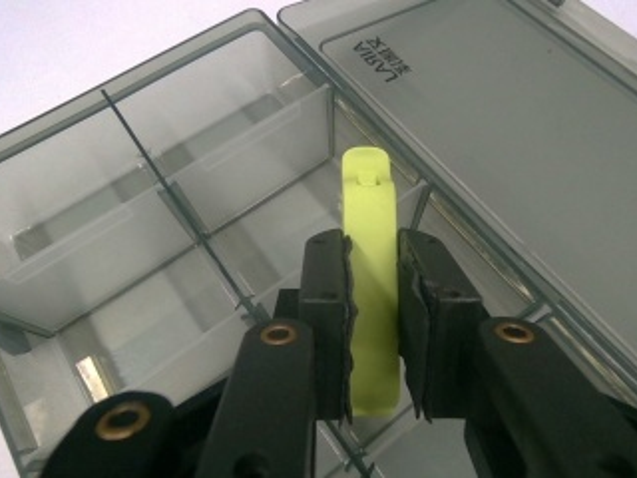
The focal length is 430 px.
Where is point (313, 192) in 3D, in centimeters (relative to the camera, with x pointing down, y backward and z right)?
(-1.9, -17.7, -0.2)

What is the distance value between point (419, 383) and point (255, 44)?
0.143 metres

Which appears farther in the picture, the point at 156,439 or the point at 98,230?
the point at 98,230

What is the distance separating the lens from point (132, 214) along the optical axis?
0.439 ft

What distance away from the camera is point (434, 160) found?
0.554ft

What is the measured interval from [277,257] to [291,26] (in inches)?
3.73

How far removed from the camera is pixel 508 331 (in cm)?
6.9

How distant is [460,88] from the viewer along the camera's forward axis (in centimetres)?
18.6

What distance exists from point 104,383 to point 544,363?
0.464ft

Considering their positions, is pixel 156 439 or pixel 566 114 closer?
pixel 156 439

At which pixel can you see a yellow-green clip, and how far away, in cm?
(369, 289), 9.0 cm

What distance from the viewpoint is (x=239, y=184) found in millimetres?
157

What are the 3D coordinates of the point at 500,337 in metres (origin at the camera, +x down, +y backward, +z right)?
(0.015, -0.066, 0.028)

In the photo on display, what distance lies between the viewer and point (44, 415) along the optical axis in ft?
0.482

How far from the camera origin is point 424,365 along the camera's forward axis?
76 millimetres

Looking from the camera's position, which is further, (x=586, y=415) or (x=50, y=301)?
(x=50, y=301)

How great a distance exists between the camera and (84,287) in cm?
14.7

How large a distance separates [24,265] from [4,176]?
0.045 meters
